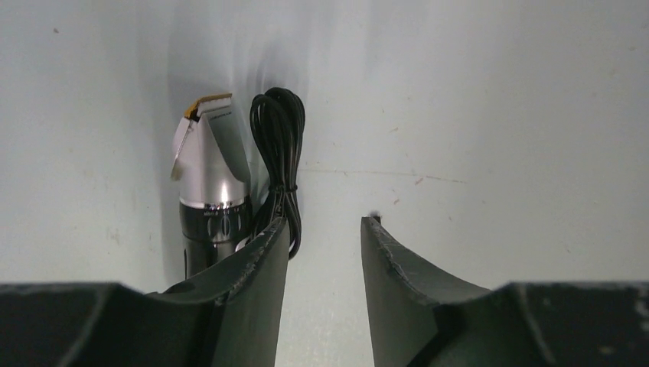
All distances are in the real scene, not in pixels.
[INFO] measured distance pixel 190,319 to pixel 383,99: 0.173 meters
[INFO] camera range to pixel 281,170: 0.190 meters
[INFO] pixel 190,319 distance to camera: 0.046 meters
